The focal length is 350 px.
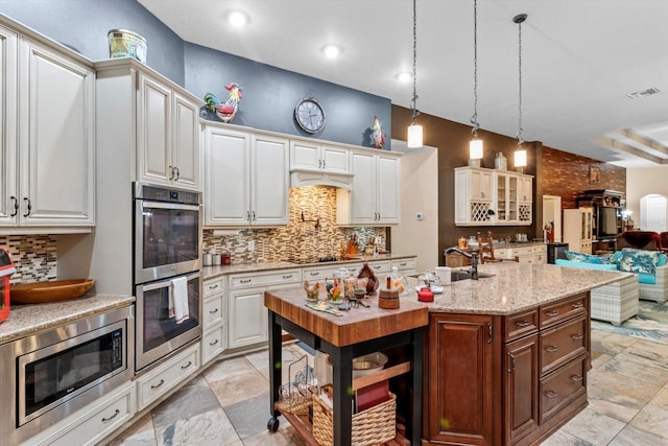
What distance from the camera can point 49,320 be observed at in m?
1.79

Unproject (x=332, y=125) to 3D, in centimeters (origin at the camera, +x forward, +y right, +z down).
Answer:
(461, -2, -129)

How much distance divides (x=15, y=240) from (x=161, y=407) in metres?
1.52

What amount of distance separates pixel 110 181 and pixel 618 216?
1247 cm

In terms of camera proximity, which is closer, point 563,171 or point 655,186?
point 563,171

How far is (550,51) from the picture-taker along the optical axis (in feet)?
12.4

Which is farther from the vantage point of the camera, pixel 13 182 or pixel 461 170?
pixel 461 170

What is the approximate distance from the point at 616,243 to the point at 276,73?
36.0 feet

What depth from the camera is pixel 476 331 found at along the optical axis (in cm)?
193

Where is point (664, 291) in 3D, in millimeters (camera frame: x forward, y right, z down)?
(5414, 5151, 1074)

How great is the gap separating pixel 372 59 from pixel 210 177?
7.28ft

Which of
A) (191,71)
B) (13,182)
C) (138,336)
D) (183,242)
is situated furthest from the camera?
(191,71)

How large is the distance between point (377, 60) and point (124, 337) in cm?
361

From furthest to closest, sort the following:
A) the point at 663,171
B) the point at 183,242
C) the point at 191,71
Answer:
the point at 663,171 > the point at 191,71 > the point at 183,242

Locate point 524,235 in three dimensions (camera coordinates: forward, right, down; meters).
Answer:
(7.30, 4.00, 0.26)

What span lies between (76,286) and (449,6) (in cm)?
355

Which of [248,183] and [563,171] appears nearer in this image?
[248,183]

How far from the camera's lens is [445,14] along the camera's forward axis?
3102mm

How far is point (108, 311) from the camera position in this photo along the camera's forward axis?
2113 mm

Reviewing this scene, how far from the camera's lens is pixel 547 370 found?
2.19 m

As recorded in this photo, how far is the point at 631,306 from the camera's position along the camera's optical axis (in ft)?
15.3

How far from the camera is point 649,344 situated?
3.85 meters

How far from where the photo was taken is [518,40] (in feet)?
11.6
